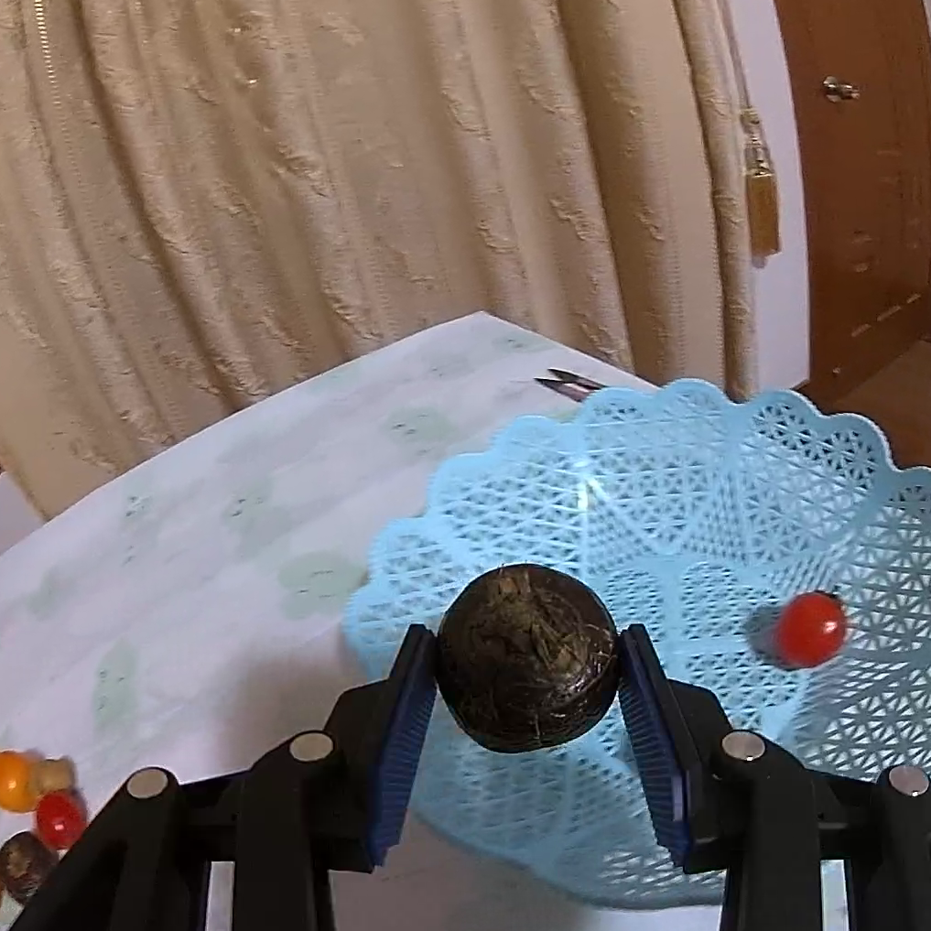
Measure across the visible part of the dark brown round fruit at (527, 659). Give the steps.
Real span ≈ 3.9 cm
Edges: (527, 564), (527, 750)
Span in pixels = 750 - 564 = 186 px
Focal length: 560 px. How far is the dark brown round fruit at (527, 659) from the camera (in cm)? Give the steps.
Depth = focal length · real span / span in pixels = 560 · 3.9 / 186 = 11.7 cm
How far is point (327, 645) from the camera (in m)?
0.253
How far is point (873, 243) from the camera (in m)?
1.338
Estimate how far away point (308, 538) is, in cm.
32.5
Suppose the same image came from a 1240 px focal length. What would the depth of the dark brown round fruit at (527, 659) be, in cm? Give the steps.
Depth = focal length · real span / span in pixels = 1240 · 3.9 / 186 = 26.0 cm
